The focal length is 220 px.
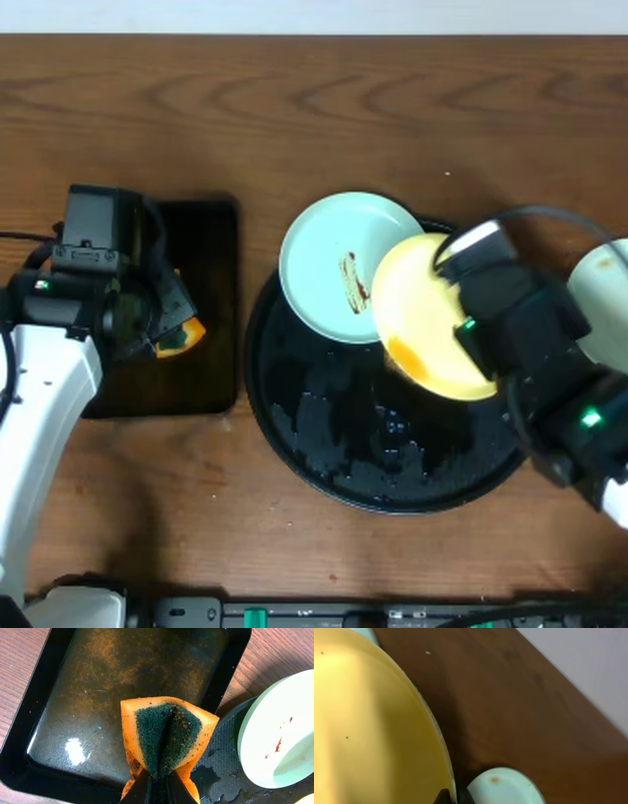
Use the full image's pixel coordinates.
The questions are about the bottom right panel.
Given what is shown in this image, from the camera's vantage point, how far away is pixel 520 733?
409 mm

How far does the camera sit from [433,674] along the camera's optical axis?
34.0 cm

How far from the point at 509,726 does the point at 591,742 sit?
0.265m

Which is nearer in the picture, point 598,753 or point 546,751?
point 546,751

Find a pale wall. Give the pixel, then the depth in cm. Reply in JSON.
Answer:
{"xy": [590, 660], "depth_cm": 53.8}

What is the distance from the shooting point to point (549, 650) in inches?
21.21

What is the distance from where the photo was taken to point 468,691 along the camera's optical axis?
36.9 cm

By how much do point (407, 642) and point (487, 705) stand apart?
0.538ft

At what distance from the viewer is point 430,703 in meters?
0.319

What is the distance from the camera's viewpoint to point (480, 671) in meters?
0.404

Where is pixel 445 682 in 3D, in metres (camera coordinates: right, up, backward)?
(-0.041, 0.053, -0.348)

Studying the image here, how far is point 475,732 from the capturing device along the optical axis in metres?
0.349

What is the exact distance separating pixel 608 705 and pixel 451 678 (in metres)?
0.496

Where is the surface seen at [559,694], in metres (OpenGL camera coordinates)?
(0.203, 0.049, -0.533)

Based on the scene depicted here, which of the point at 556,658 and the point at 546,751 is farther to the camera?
the point at 556,658

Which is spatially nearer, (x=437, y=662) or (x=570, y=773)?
(x=437, y=662)

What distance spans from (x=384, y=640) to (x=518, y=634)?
0.314m

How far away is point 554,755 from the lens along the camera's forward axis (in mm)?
447
